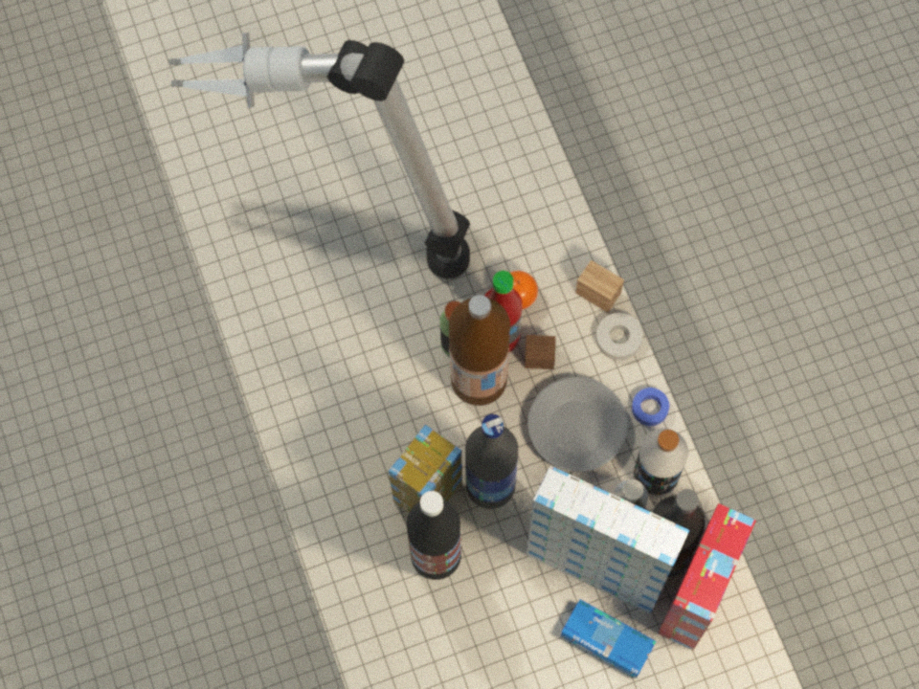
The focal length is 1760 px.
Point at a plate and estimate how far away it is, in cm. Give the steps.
Position in the image: (577, 424)
Opposite edges: (528, 424), (626, 424)
Span in the image = 626 − 528 = 98 px
Real span ≈ 14.9 cm
Distance = focal length × real span / span in the image = 1760 × 14.9 / 98 = 267.6 cm
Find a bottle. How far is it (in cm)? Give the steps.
Position in the image: (479, 350)
Opposite edges: (450, 350), (508, 350)
Span in the image = 508 − 450 = 58 px
Real span ≈ 8.4 cm
Distance = focal length × real span / span in the image = 1760 × 8.4 / 58 = 254.9 cm
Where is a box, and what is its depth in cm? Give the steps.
Position in the image: (602, 539)
Opposite edges: (532, 507), (669, 572)
Span in the image = √((669 − 532)² + (572 − 507)²) = 152 px
Real span ≈ 20.2 cm
Distance = focal length × real span / span in the image = 1760 × 20.2 / 152 = 233.9 cm
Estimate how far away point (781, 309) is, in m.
3.45
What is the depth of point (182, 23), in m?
2.95
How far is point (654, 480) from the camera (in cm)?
257.9
